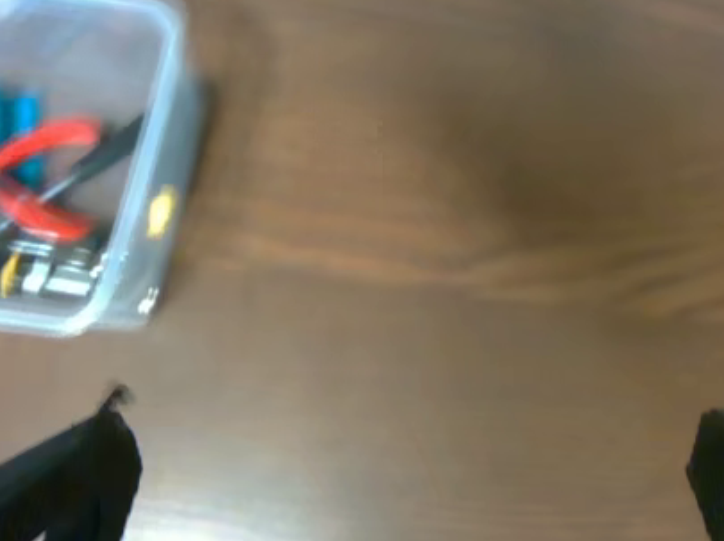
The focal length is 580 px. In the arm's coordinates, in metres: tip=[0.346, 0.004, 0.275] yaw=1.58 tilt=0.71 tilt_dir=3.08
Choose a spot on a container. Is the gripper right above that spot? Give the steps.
Container: at (67, 33)
Spot straight below the gripper: (380, 423)
Gap right in the image ≈ -0.198 m
Gap up in the image ≈ 0.228 m
Image right, in the arm's axes = (cos(yaw), sin(yaw)) = (cos(1.58), sin(1.58)) = (-0.009, 1.000)
Image up, in the arm's axes = (-sin(yaw), cos(yaw)) = (-1.000, -0.009)
Move = gap right × image right + gap up × image up = -0.198 × (-0.009, 1.000) + 0.228 × (-1.000, -0.009) = (-0.226, -0.200) m
Goal = tip + move = (0.346, 0.004) + (-0.226, -0.200) = (0.120, -0.196) m
Distance to move = √((-0.226)² + (-0.200)²) = 0.302 m
Lined up (within 0.02 m)? 0.302 ≥ 0.02, so no
